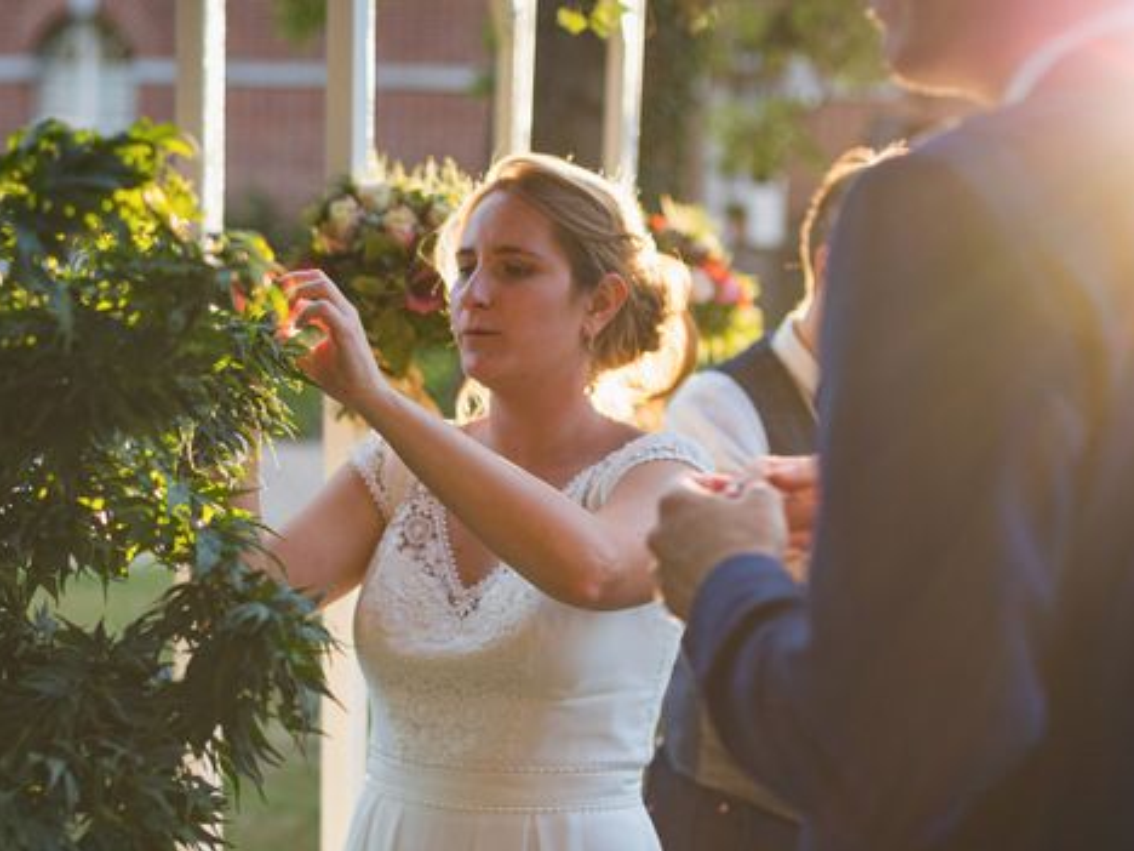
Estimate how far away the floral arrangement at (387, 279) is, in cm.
304.3
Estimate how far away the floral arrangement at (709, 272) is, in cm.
441.0
